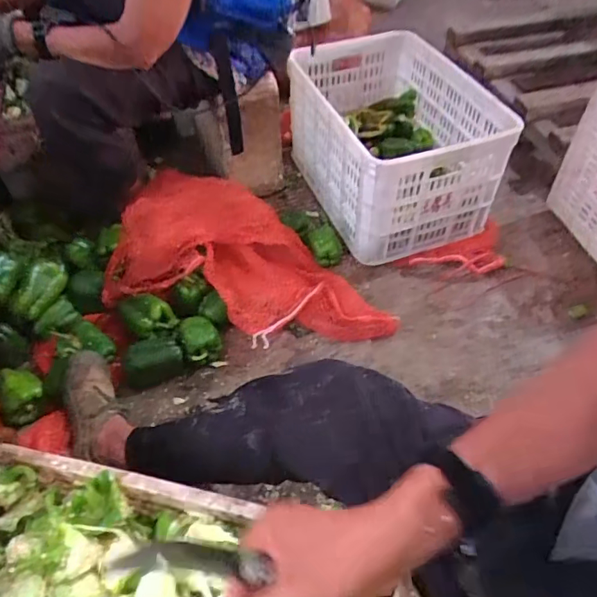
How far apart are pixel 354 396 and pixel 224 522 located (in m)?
0.207

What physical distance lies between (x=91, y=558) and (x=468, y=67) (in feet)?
4.959

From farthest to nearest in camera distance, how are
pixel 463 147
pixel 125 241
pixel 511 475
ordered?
pixel 125 241 → pixel 463 147 → pixel 511 475

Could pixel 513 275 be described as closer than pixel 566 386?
No

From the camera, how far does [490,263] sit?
1087 mm

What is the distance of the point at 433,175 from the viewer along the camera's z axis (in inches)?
38.40

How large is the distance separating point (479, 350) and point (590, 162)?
45.6cm

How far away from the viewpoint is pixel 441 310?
1.042 meters

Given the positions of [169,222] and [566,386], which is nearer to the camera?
[566,386]

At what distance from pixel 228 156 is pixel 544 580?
3.535ft

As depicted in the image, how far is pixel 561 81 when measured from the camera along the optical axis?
138.8 cm

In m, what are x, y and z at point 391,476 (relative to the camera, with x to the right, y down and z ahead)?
(0.097, 0.185, 0.513)

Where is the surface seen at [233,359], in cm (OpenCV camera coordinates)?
(-13.0, 12.2, 99.2)

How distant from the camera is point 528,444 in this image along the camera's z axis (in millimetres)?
382

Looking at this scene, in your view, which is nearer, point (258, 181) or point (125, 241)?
point (125, 241)

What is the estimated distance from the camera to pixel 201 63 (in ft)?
3.295

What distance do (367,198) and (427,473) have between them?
2.343 feet

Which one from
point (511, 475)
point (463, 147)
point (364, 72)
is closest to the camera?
point (511, 475)

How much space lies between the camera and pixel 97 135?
0.969m

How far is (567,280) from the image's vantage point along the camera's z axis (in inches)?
42.26

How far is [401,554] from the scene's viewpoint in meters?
0.353

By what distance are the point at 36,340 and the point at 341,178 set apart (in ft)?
2.383

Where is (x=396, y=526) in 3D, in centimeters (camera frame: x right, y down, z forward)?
(7.1, 16.5, 35.8)
